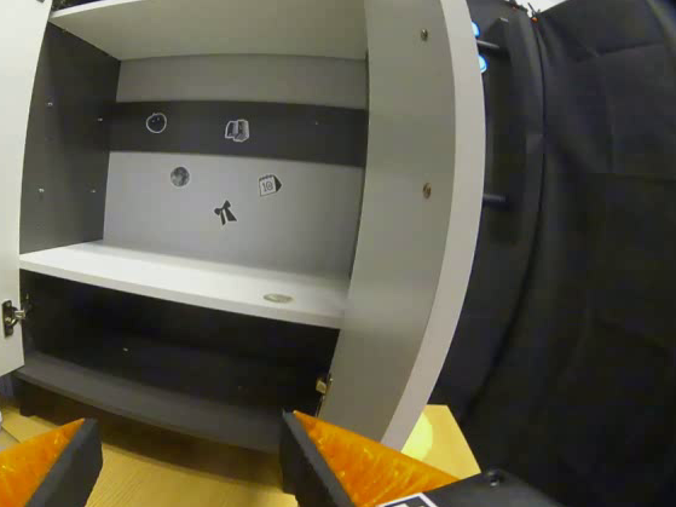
depth of the surface at (364, 468)
Answer: 10.5 centimeters
depth of the surface at (128, 191)
Answer: 63.3 centimeters
depth of the surface at (100, 103)
Answer: 55.6 centimeters
depth of the surface at (29, 407)
Answer: 47.3 centimeters
